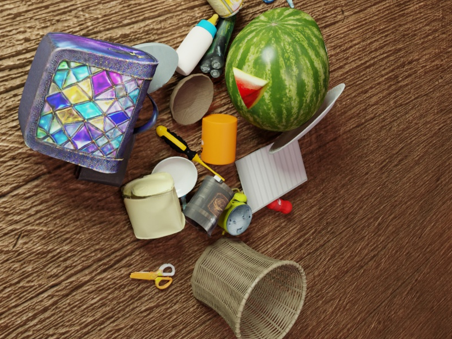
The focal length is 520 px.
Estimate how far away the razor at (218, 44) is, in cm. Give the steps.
Edge pixels: (232, 16), (213, 77)
True span across the line of sight ~ 13.6 cm
Span in the image = sqrt((232 - 213)**2 + (77 - 16)**2) = 64 px
Distance from the camera = focal length * true span / span in the image = 520 * 13.6 / 64 = 110.5 cm
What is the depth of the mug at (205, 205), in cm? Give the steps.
Edge pixels: (223, 181), (194, 225)
True span across the line of sight ~ 12.1 cm
Span in the image = sqrt((223 - 194)**2 + (225 - 181)**2) = 53 px
Distance from the camera = focal length * true span / span in the image = 520 * 12.1 / 53 = 118.7 cm
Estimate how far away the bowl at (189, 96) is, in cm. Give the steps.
Edge pixels: (192, 74), (192, 124)
True span across the line of sight ~ 10.5 cm
Span in the image = 124 - 74 = 50 px
Distance from the camera = focal length * true span / span in the image = 520 * 10.5 / 50 = 109.2 cm
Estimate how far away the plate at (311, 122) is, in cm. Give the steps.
Edge pixels: (271, 153), (345, 87)
True span across the line of sight ~ 23.7 cm
Span in the image = sqrt((345 - 271)**2 + (153 - 87)**2) = 99 px
Distance from the camera = focal length * true span / span in the image = 520 * 23.7 / 99 = 124.5 cm
